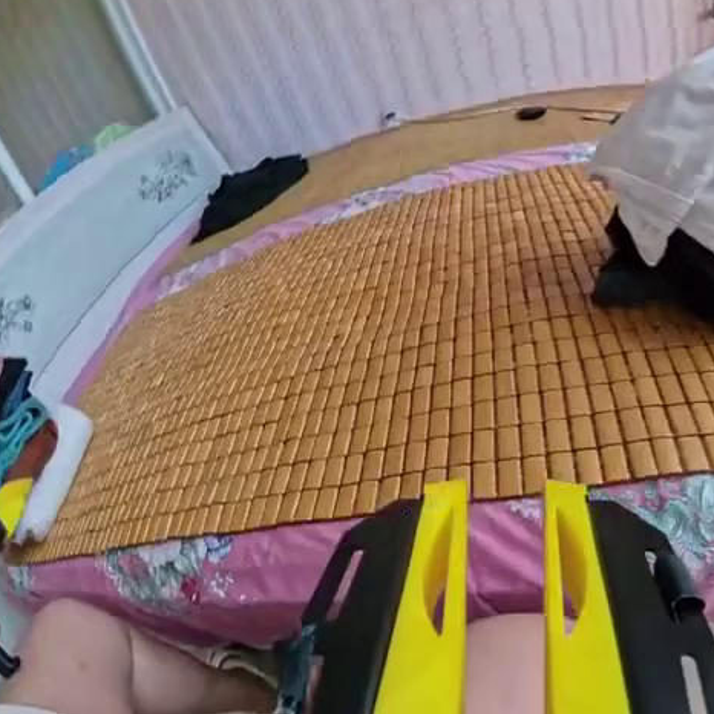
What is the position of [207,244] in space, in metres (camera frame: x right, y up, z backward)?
(-0.499, 0.380, -1.442)

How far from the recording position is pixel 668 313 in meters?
0.39

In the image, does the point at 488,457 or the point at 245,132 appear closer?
the point at 488,457

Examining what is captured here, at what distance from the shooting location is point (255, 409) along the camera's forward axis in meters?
0.57

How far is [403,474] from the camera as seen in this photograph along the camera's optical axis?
0.38 metres

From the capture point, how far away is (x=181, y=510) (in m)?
0.50

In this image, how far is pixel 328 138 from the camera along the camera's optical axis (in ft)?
6.06

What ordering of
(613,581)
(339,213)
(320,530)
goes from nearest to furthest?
(613,581)
(320,530)
(339,213)

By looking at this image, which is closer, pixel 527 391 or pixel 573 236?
pixel 527 391

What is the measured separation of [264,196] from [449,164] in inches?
28.72

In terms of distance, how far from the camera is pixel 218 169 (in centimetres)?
191.1

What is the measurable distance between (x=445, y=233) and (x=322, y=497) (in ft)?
1.65

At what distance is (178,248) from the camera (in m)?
1.58

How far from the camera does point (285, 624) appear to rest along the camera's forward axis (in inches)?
16.33

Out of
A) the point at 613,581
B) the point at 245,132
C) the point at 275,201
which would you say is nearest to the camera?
the point at 613,581

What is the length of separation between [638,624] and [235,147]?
2220mm

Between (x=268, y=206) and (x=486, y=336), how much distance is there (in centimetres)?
118.2

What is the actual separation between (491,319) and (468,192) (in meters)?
0.45

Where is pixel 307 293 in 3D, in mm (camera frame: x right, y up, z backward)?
(-88, 110, -772)

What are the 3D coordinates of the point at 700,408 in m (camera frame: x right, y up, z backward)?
(0.290, -0.028, -0.288)

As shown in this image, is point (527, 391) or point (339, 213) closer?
point (527, 391)

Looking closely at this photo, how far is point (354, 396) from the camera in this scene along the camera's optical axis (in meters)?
0.50

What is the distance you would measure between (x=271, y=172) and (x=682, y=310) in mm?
1577
